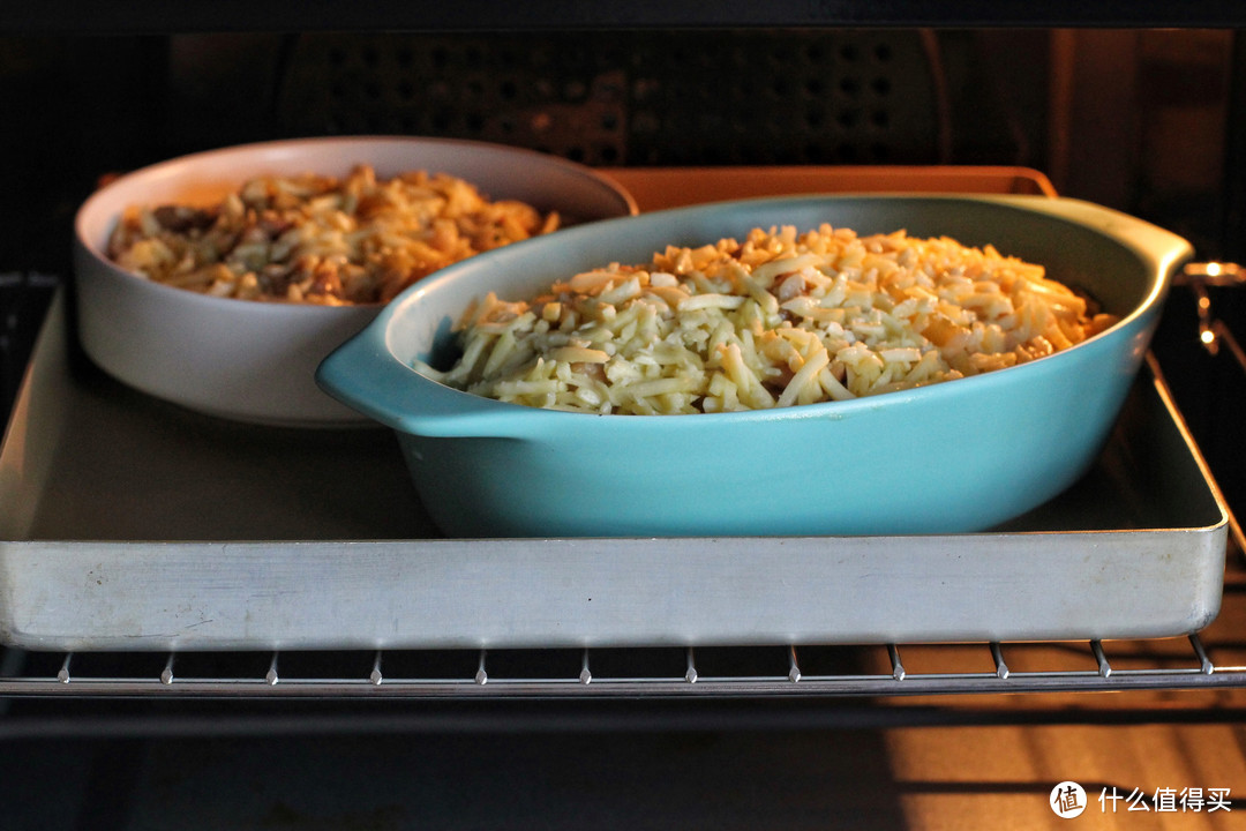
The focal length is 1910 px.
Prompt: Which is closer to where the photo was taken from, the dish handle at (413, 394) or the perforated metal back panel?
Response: dish handle

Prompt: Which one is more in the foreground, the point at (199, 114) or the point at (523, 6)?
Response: point at (523, 6)

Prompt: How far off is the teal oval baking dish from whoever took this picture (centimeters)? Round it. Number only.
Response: 54

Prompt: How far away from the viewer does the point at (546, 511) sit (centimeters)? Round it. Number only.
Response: 56

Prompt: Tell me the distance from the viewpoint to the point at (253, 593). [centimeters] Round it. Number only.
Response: 54

